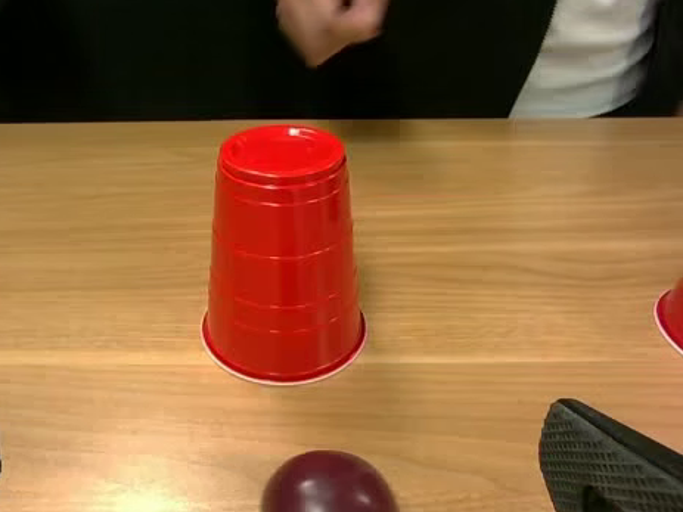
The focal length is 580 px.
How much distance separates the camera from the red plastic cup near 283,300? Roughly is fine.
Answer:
roughly 27 centimetres
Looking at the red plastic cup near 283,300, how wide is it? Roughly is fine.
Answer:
roughly 7 centimetres
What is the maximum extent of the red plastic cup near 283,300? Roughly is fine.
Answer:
roughly 13 centimetres
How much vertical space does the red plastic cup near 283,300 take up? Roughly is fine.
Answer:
roughly 12 centimetres
